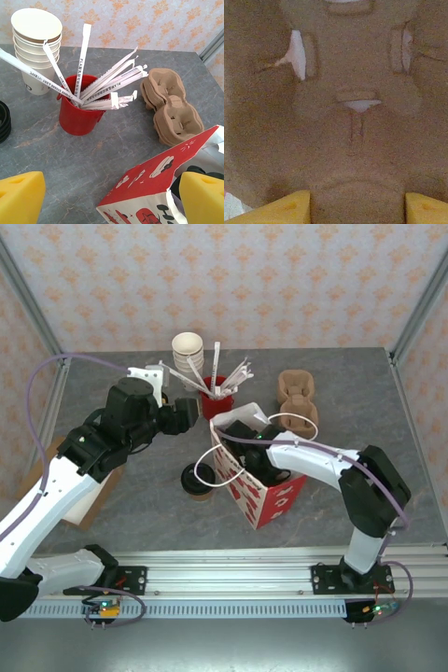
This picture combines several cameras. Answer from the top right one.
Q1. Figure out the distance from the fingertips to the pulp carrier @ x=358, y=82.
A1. 5.2 centimeters

